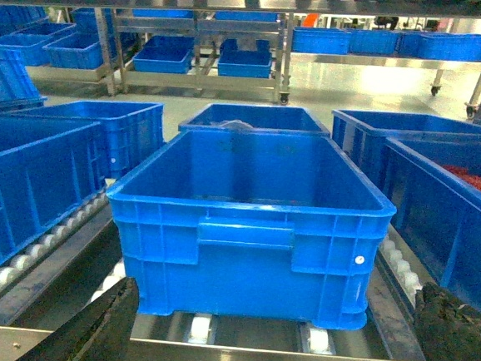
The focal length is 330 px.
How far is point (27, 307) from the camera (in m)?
0.41
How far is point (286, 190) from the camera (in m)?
0.79
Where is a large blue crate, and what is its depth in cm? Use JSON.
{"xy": [238, 222], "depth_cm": 35.2}
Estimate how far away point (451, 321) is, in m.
0.08
